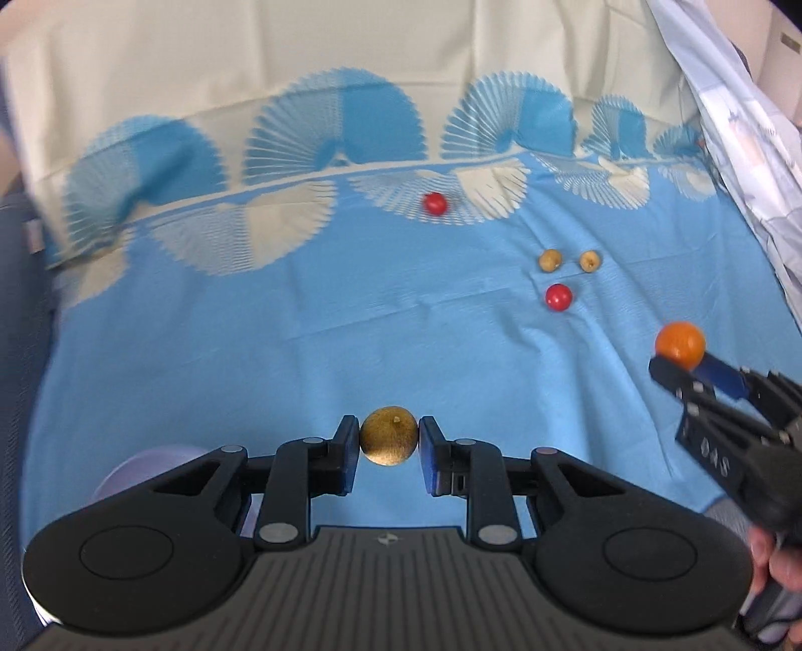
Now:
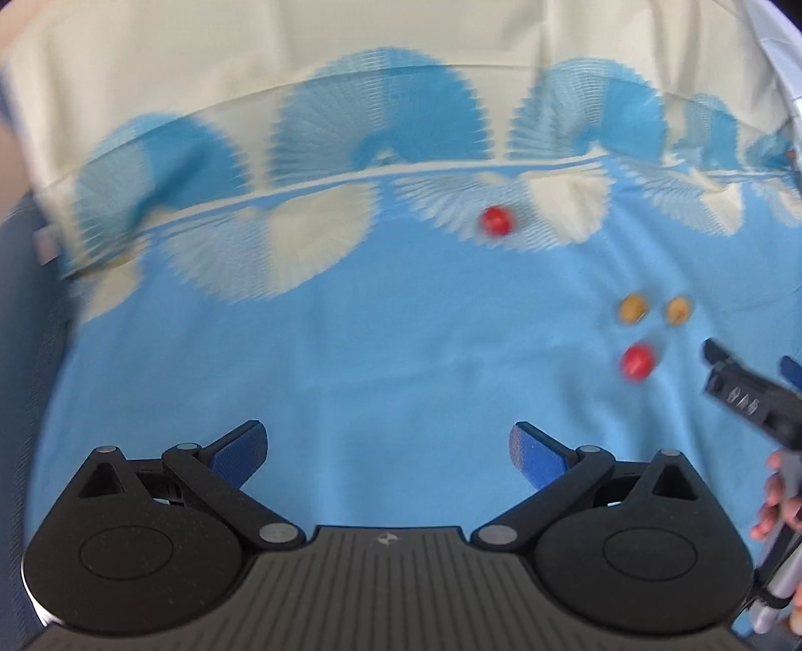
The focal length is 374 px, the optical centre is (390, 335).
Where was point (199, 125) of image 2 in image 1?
[185, 129]
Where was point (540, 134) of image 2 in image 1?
[467, 138]
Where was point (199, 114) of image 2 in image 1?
[187, 120]
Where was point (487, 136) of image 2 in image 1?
[424, 141]
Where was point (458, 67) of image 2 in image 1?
[401, 85]
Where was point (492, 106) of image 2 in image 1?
[428, 117]
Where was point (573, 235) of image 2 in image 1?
[498, 212]
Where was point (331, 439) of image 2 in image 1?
[317, 371]
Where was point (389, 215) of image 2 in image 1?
[345, 205]
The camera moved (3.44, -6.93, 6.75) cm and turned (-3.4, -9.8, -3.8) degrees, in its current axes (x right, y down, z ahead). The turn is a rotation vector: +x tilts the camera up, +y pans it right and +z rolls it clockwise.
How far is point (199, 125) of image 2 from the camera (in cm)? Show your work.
In image 1: (185, 129)
Lens distortion: too large to triangulate
Depth ~ 33.2 cm
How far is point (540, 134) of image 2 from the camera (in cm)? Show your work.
In image 1: (467, 138)
Lens distortion: too large to triangulate
Depth ~ 39.8 cm
